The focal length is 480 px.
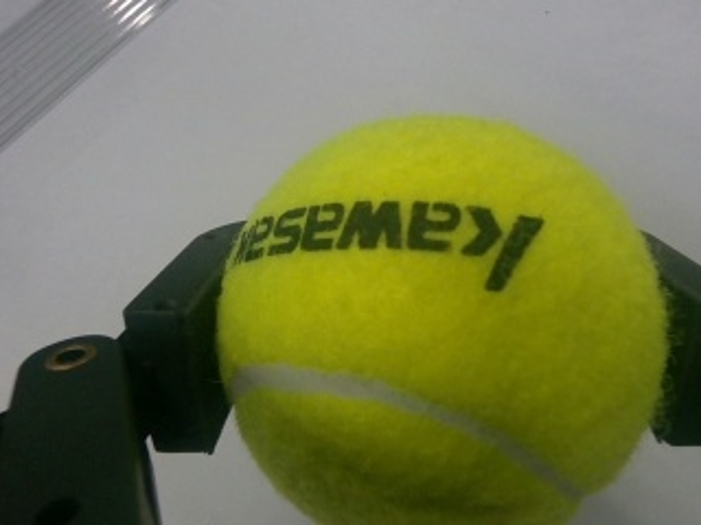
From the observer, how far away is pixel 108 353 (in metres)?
0.07

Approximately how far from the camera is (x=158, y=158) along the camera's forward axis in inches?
9.75

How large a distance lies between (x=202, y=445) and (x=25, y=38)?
0.35m

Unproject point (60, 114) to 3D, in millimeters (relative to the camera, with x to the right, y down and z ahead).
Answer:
(-166, -85, 285)

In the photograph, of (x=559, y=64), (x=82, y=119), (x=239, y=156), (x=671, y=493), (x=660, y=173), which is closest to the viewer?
(x=671, y=493)

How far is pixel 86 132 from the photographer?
10.71 inches

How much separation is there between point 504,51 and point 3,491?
0.23 m

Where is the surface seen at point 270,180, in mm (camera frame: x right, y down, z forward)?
(-36, -38, 221)

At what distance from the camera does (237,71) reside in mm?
259

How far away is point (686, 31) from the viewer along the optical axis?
192 millimetres

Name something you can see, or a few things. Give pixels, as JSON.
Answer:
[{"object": "ball", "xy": [437, 329]}]

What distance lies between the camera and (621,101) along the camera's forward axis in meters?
0.19

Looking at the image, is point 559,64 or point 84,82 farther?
point 84,82

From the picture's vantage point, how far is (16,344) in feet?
0.73

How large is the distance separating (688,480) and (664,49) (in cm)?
16.9

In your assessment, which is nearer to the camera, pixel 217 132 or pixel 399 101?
pixel 399 101

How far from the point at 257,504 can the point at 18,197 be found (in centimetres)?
21.1

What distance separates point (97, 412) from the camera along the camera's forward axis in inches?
2.47
